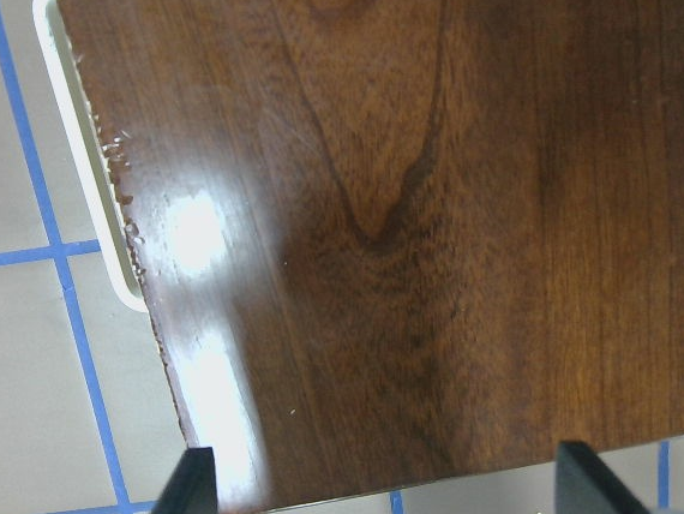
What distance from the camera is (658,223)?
0.221 metres

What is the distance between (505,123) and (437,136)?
0.026 metres

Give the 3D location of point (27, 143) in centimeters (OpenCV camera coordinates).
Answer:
(-24.3, -8.8, 43.2)

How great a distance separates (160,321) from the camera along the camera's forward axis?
231 millimetres

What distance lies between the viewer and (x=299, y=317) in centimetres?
23.2

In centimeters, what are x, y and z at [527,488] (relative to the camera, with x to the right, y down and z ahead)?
(16.7, 20.8, 50.5)

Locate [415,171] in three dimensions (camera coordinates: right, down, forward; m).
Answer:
(0.029, -0.033, 0.217)

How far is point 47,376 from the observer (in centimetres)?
47.9

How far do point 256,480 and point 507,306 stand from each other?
5.22 inches

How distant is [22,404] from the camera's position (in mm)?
486

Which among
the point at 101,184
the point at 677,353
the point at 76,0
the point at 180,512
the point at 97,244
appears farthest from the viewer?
the point at 97,244

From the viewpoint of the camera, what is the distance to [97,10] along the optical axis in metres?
0.204

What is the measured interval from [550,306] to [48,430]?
451 millimetres

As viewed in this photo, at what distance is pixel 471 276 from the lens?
227 mm

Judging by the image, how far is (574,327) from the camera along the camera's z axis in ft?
0.758

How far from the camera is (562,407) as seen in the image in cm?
23.9

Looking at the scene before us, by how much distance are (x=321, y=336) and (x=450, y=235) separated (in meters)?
0.067

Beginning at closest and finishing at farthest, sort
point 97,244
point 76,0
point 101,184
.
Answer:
point 76,0 → point 101,184 → point 97,244

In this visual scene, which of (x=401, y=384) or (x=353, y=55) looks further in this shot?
(x=401, y=384)

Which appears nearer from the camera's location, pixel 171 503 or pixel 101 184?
pixel 171 503

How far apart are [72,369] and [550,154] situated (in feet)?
1.402

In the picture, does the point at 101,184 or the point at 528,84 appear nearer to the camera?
the point at 528,84

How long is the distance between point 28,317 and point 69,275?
53 millimetres
